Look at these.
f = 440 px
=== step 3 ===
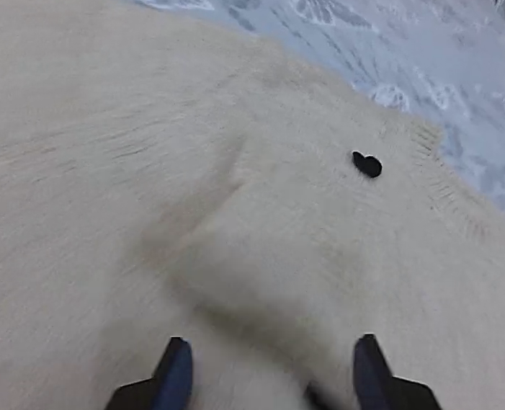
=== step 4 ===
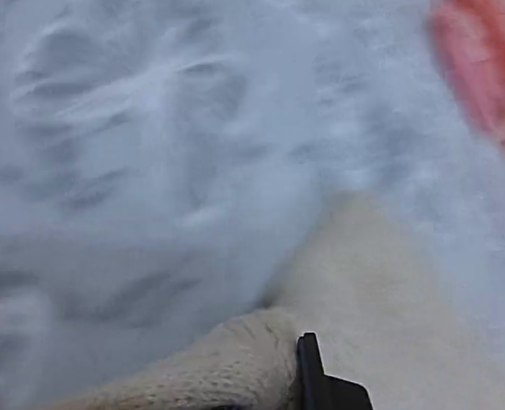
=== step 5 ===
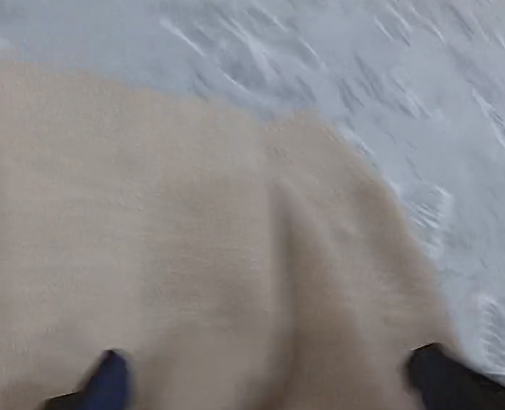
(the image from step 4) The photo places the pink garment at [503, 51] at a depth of nine hundred seventy-nine millimetres.
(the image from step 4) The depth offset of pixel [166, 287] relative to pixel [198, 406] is eighty-two millimetres.
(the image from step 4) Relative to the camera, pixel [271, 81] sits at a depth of two hundred sixty-four millimetres.
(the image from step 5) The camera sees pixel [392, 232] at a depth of two hundred fifty-three millimetres.
